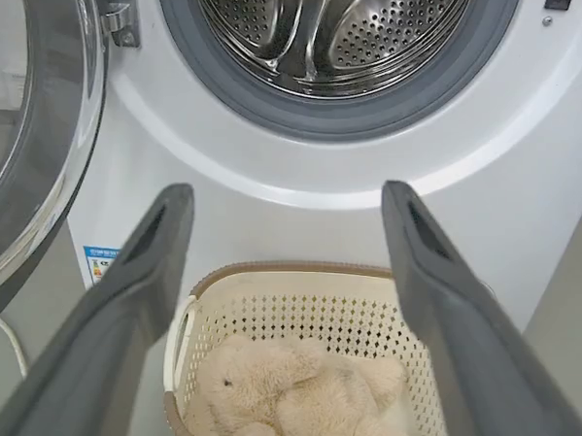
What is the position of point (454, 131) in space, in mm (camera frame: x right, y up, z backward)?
(173, 91, -493)

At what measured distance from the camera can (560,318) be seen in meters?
0.74

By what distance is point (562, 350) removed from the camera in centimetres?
69.9

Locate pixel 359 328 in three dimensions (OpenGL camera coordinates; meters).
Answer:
(0.089, -0.141, -0.627)

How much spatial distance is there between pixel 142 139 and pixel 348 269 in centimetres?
28.5

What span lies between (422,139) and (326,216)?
0.14 meters

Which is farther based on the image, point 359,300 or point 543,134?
point 359,300

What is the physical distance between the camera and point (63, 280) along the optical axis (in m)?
0.76

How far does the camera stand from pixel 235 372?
1.677 ft

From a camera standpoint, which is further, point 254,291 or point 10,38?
point 254,291

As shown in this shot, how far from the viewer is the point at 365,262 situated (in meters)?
0.59

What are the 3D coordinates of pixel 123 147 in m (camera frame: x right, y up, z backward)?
(-0.182, 0.078, -0.518)

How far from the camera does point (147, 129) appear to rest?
504mm

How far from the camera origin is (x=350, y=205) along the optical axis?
0.55m

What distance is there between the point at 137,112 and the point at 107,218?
153mm

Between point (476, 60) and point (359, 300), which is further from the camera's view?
point (359, 300)

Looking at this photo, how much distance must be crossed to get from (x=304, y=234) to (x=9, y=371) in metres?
0.42

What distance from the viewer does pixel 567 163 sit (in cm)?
48.5

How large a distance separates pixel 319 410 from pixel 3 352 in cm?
44.3

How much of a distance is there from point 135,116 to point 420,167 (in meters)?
0.31

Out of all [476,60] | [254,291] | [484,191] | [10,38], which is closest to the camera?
[10,38]

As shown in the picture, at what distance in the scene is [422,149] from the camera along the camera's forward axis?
1.670ft

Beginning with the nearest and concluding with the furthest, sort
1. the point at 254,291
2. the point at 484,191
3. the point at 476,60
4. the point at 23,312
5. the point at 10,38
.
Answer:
the point at 10,38 → the point at 476,60 → the point at 484,191 → the point at 254,291 → the point at 23,312
